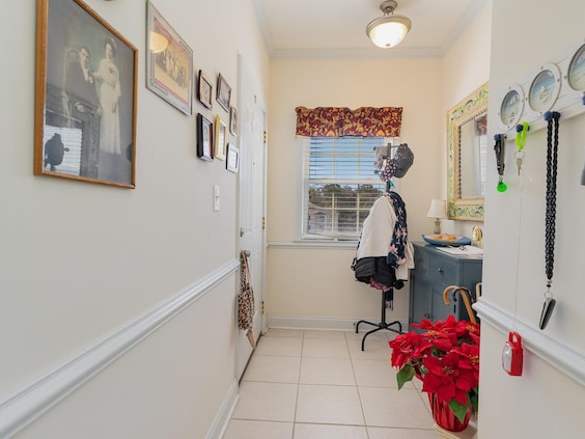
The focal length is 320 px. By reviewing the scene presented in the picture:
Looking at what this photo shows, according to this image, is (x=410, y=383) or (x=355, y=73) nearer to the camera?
(x=410, y=383)

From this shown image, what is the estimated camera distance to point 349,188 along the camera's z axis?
10.5 feet

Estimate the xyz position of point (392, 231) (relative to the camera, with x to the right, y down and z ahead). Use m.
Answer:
(0.82, 0.10, 2.59)

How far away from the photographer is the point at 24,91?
54 centimetres

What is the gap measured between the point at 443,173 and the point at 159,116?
2702 millimetres

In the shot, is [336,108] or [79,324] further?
[336,108]

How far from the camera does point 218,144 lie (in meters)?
1.59

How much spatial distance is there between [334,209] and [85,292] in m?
2.69

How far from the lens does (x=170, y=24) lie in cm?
107

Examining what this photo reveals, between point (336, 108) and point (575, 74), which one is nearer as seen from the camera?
point (575, 74)

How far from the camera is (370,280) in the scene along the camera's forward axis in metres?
2.69

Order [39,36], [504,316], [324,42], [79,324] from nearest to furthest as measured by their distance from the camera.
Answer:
[39,36]
[79,324]
[504,316]
[324,42]

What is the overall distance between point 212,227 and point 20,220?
3.28 feet

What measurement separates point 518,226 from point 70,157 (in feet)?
3.67

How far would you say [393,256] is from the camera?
8.30 feet

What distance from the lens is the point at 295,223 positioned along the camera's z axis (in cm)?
322

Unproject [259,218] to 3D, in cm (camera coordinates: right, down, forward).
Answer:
(-29, -1, 284)

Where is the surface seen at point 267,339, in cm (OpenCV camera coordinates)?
(-23, 110, 291)

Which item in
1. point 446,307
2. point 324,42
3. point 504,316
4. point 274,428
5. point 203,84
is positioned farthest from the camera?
point 324,42

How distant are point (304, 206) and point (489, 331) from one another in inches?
90.9

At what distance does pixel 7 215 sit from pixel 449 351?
1.43 metres

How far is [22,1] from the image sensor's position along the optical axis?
0.53 m

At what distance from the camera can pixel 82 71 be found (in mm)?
653
